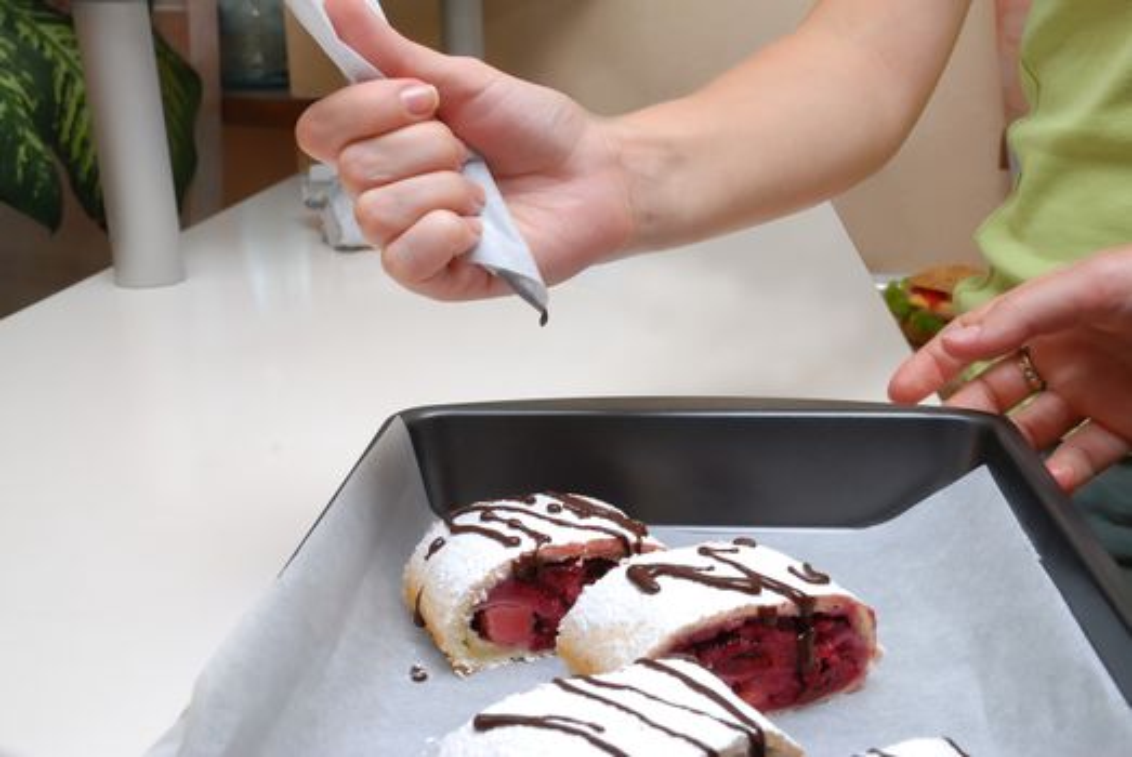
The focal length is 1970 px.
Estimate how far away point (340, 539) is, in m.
0.682
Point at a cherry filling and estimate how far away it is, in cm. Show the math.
Position in the image: (784, 658)
Edges: (674, 652), (869, 656)
Size in pixels = √((869 − 674)² + (656 − 652)²) = 195 px
Actual size ≈ 6.8 cm
Depth = focal length × actual size / size in pixels = 1970 × 6.8 / 195 = 68.7 cm
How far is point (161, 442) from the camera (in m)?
0.831
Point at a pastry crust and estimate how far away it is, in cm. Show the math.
Position in the image: (698, 604)
Edges: (561, 623), (851, 593)
Size in pixels = √((851 − 561)² + (623 − 593)²) = 292 px
Actual size ≈ 10.1 cm
Depth = focal length × actual size / size in pixels = 1970 × 10.1 / 292 = 68.1 cm
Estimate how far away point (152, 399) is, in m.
0.887
